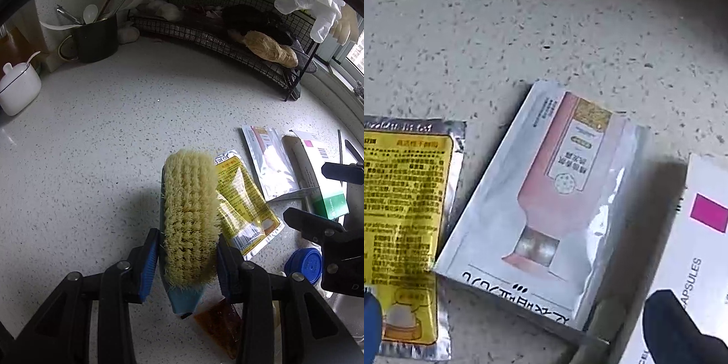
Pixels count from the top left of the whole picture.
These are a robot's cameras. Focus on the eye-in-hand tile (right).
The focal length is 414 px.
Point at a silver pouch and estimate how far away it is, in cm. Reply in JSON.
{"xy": [552, 206], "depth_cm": 17.0}
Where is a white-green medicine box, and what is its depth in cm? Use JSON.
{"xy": [700, 307], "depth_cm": 13.4}
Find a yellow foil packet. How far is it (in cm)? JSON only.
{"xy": [377, 226], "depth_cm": 15.6}
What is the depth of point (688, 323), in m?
0.091
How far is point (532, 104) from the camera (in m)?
0.185
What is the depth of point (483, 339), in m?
0.151
